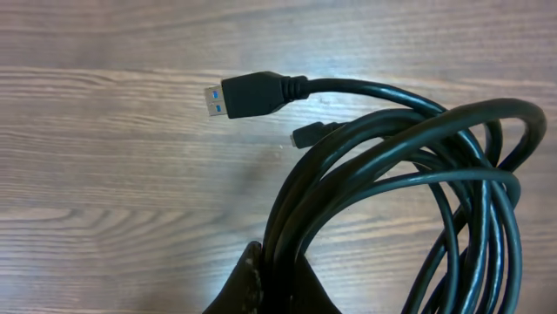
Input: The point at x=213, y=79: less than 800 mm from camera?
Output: yes
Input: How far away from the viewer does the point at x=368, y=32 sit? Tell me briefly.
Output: Close to 320 mm.
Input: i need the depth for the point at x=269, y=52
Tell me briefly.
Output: Roughly 320 mm from the viewpoint.
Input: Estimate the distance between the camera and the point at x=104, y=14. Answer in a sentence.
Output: It's about 315 mm away.
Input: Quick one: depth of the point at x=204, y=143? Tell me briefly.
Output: Approximately 326 mm.
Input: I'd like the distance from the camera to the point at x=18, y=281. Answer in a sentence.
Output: Its depth is about 334 mm.
